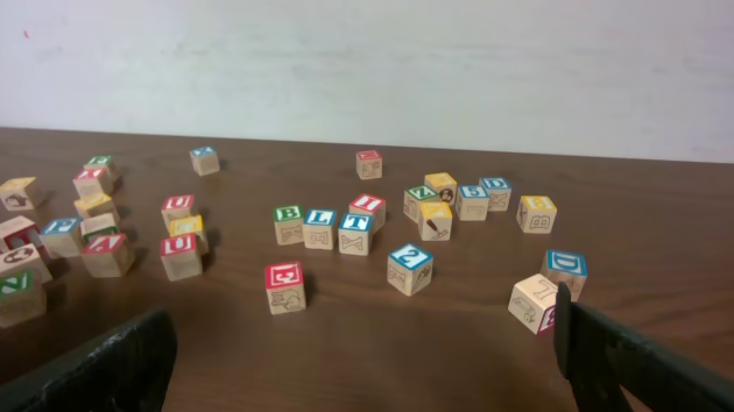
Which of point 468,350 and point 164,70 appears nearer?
point 468,350

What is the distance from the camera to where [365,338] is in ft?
0.968

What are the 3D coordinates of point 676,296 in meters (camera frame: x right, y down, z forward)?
(0.275, 0.081, 0.337)

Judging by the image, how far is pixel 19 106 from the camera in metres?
0.685

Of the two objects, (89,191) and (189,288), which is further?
(89,191)

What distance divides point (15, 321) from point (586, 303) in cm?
48.0

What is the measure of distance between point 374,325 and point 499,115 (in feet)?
1.337

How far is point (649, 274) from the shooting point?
36.0cm

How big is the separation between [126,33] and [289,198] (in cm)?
40.4

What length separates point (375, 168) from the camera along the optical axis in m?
0.516

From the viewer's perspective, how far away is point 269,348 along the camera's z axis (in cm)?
28.7

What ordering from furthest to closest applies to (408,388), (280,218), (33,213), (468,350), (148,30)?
1. (148,30)
2. (33,213)
3. (280,218)
4. (468,350)
5. (408,388)

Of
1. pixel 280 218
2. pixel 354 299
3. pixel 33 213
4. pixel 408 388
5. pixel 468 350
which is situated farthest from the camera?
pixel 33 213

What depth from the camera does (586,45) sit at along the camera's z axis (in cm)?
51.3

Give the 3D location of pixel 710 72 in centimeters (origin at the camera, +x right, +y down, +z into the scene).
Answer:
(46.1, -17.9, 51.0)

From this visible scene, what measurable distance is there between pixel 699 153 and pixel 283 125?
64.2 cm

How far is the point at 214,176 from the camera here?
53.3 cm

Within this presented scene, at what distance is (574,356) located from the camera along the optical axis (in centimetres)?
8.7

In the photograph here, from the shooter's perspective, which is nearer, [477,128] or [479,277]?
[479,277]

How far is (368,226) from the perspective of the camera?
372 mm

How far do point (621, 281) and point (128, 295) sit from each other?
0.452 m

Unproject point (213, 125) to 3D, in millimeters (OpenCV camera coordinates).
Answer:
(-266, -140, 650)

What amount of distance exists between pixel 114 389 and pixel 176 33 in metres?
0.646
